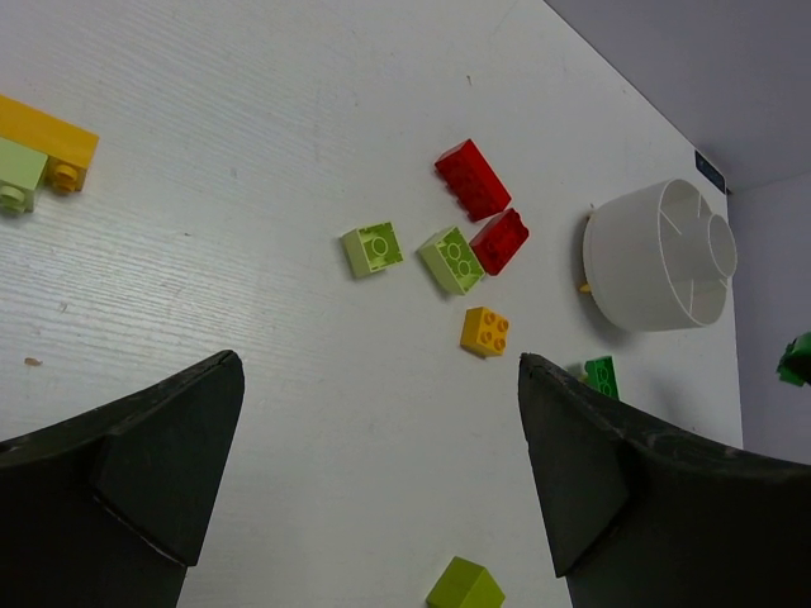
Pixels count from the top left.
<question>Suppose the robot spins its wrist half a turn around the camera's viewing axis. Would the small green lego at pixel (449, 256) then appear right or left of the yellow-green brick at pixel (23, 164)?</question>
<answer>Left.</answer>
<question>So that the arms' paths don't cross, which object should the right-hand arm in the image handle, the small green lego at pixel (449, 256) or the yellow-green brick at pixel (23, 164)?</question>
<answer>The small green lego.</answer>
